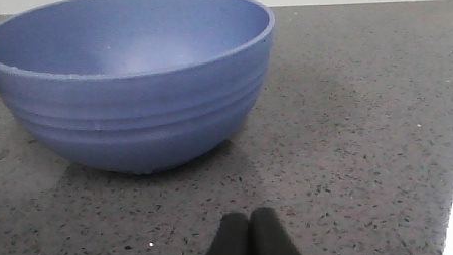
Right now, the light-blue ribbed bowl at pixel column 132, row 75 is 0.104 m from the gripper tips.
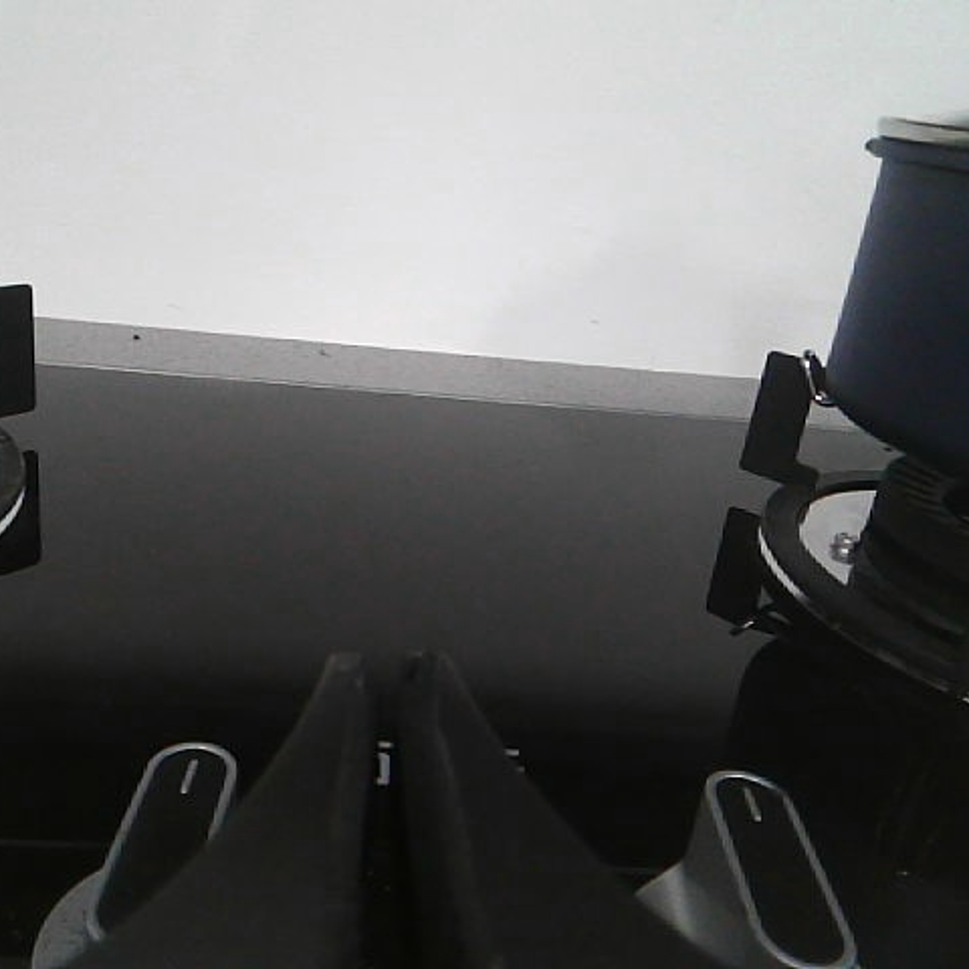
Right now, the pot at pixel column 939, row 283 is 0.232 m from the gripper tips.
